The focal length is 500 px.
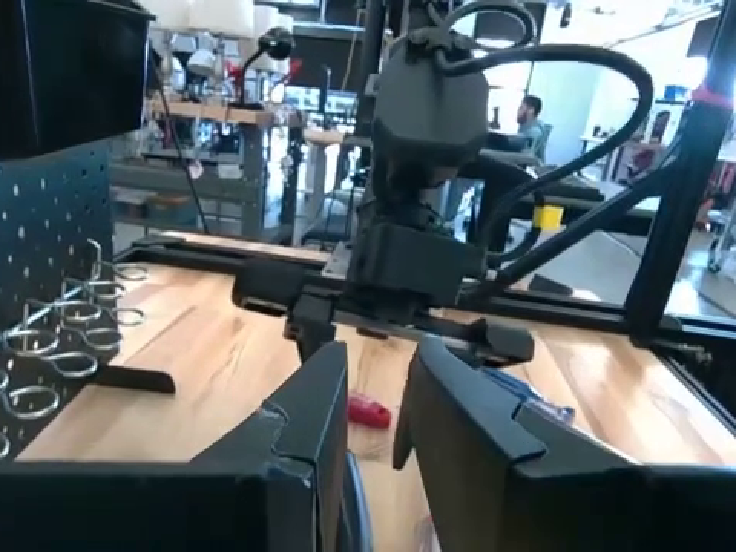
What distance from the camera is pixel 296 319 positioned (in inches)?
10.97

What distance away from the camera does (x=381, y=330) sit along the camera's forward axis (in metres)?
0.302

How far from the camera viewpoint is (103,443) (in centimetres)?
35.1

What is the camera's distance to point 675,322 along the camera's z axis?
0.695 meters

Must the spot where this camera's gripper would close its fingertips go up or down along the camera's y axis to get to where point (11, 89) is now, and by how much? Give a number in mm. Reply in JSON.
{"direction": "up", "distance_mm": 67}

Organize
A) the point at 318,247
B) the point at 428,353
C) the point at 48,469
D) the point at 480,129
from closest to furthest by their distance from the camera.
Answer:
the point at 48,469 < the point at 428,353 < the point at 480,129 < the point at 318,247

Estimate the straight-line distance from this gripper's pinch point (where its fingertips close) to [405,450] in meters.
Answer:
0.203

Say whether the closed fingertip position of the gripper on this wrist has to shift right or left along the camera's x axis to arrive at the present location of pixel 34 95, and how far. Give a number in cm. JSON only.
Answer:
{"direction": "left", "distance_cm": 9.0}

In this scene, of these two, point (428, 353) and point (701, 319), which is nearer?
point (428, 353)

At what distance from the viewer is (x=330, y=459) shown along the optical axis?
0.070m

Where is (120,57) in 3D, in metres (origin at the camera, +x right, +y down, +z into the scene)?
(-0.083, -0.074, 0.162)

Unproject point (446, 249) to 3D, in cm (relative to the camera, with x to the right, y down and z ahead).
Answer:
(4.0, -1.4, 25.8)

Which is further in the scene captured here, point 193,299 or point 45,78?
point 193,299

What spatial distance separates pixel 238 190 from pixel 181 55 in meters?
0.607

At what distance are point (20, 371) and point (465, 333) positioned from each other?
26.7cm

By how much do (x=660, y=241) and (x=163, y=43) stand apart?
2.076 meters

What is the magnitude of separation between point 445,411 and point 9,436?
27.2 centimetres

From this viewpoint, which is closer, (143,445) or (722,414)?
(143,445)

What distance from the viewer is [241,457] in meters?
0.058

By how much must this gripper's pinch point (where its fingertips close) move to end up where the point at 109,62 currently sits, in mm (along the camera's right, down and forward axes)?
(-87, -90, 46)

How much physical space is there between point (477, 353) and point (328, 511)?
9.51 inches

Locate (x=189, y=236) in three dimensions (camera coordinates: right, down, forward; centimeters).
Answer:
(-31.8, -6.9, 86.3)

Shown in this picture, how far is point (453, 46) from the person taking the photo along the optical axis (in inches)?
10.53

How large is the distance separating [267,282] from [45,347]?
159 mm

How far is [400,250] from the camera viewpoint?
257 mm

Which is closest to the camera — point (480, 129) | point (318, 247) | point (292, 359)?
point (480, 129)

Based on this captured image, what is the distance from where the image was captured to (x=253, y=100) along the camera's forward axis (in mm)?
2093
